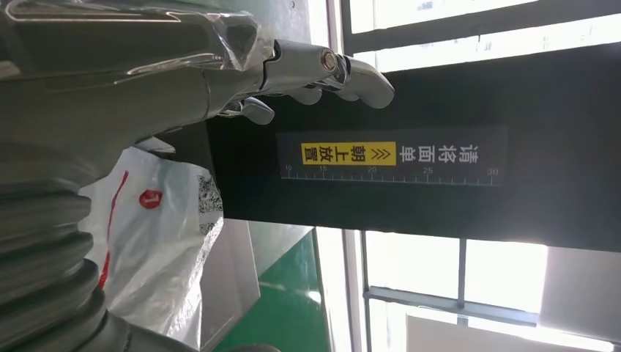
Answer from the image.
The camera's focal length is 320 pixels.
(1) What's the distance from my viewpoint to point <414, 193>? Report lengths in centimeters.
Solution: 23.7 cm
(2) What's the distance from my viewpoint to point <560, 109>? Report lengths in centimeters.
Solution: 18.8 cm
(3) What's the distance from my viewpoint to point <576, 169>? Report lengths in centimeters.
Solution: 19.2 cm
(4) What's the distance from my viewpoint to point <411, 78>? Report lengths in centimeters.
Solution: 21.7 cm
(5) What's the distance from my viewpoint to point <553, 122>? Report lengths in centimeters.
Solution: 19.0 cm
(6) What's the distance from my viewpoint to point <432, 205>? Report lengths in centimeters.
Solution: 23.3 cm
